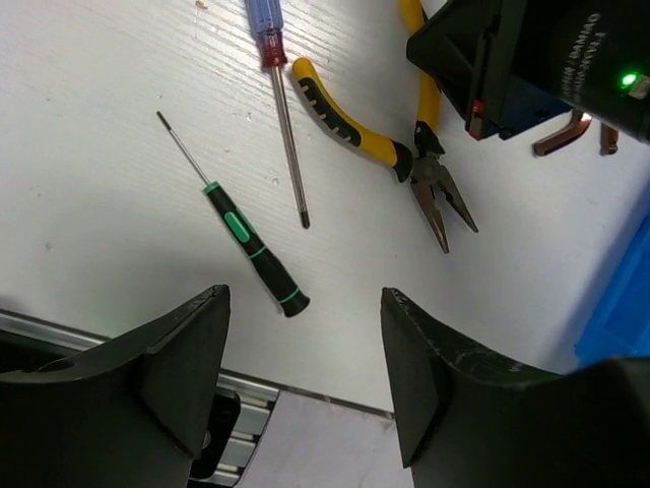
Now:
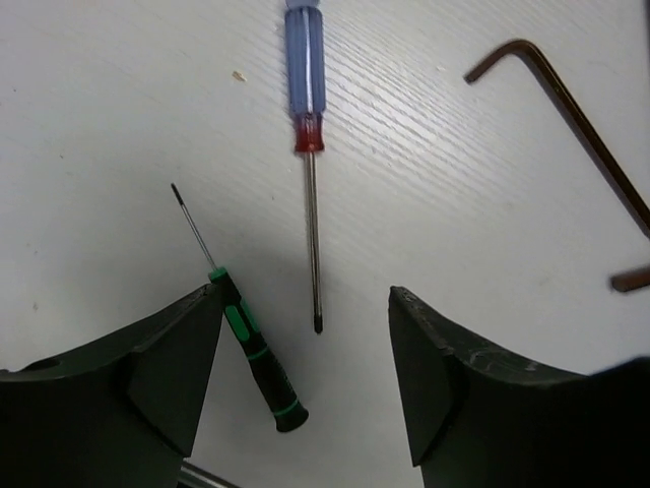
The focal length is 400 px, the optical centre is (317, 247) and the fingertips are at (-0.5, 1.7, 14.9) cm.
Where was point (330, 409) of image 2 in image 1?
[328, 294]
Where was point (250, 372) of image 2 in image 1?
[253, 268]
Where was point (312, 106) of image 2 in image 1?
[272, 22]
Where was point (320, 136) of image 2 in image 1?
[282, 50]
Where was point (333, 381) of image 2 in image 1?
[325, 268]
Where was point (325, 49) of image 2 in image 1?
out of view
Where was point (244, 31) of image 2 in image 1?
out of view
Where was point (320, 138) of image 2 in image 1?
[283, 52]
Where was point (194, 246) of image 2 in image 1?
[186, 166]
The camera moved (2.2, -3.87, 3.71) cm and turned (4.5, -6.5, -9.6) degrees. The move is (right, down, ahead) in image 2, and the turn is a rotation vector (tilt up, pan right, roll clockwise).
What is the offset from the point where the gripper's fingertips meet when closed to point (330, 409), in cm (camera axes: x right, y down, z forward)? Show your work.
Same point in image 1: (328, 294)
Lens distortion: small
Without the rotation = (328, 294) rotated by (-4.5, 6.5, 9.6) degrees = (363, 332)
Disparity in y = 332 - 409 = -77 px
Pixels from centre = 332 - 247 = 85 px
Depth = (focal length · move down - pixels from centre · move ahead) / disparity = (400 · (-3.87) - 85 · 3.71) / (-77) = (-1548 - 315.35) / (-77) = -1863.35 / (-77) = 24.2 cm
Right of the camera = (x - centre x) · depth / focal length = (330 - 317) · 24.2 / 400 = 0.8 cm
Down from the camera = (y - centre y) · depth / focal length = (409 - 247) · 24.2 / 400 = 9.8 cm
Offset = (right, down, depth) - fingertips = (0.8, 9.8, 24.2) - (-0.5, 1.7, 14.9) = (1.3, 8.1, 9.3) cm
If I closed now, would that point be between the fingertips? no
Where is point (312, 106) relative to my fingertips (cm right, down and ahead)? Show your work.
Same point in image 1: (272, 22)
Lens distortion: small
Without the rotation = (272, 22) rotated by (-4.5, 6.5, 9.6) degrees = (352, 61)
Disparity in y = 61 - 106 = -45 px
Pixels from centre = 61 - 247 = -186 px
Depth = (focal length · move down - pixels from centre · move ahead) / disparity = (400 · (-3.87) - (-186) · 3.71) / (-45) = (-1548 - (-690.06)) / (-45) = -857.94 / (-45) = 19.1 cm
Right of the camera = (x - centre x) · depth / focal length = (312 - 317) · 19.1 / 400 = -0.2 cm
Down from the camera = (y - centre y) · depth / focal length = (106 - 247) · 19.1 / 400 = -6.7 cm
Offset = (right, down, depth) - fingertips = (-0.2, -6.7, 19.1) - (-0.5, 1.7, 14.9) = (0.3, -8.4, 4.2) cm
If I closed now, would that point be between the fingertips? no
